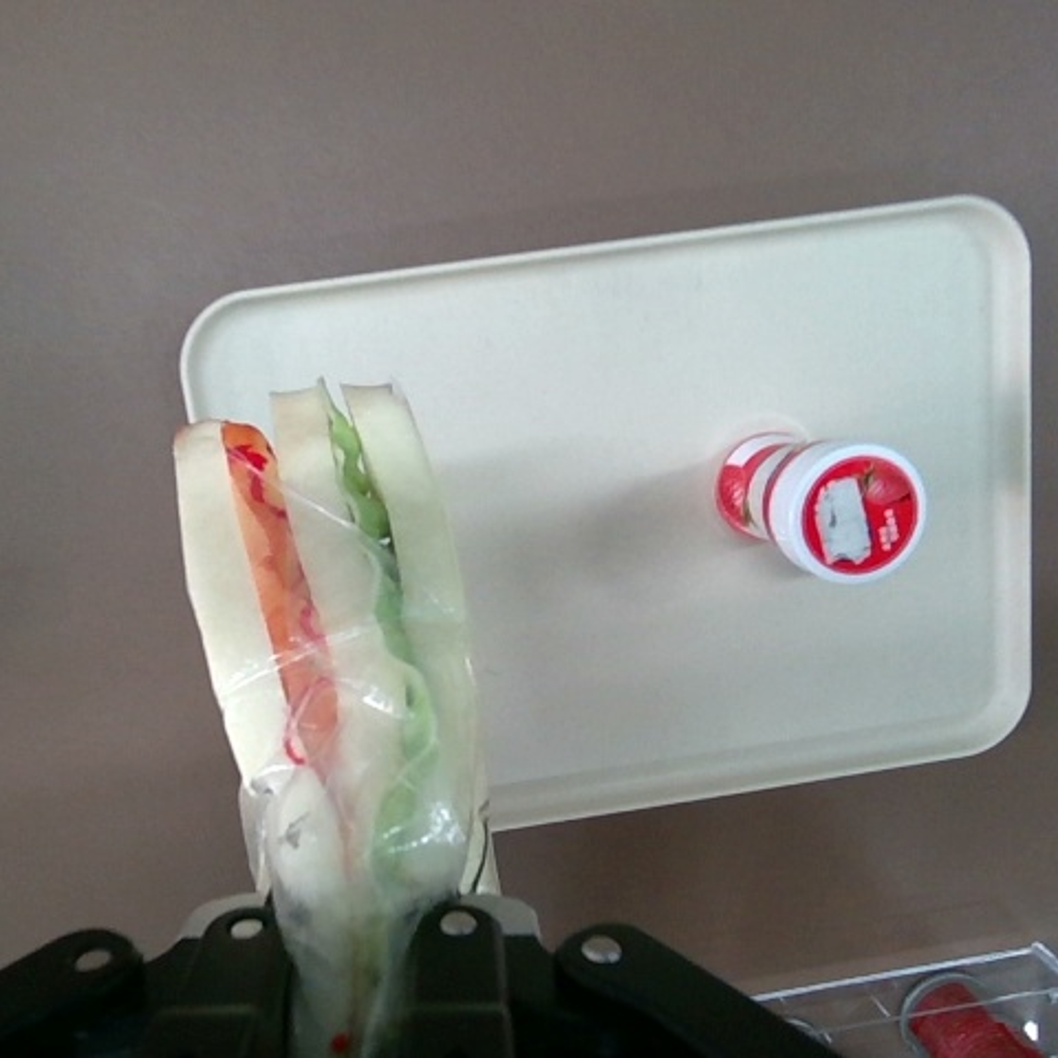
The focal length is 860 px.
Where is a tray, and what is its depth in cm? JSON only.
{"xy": [660, 662], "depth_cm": 41.3}
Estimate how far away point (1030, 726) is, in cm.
43.1
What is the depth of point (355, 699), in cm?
13.6
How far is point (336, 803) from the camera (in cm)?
12.7
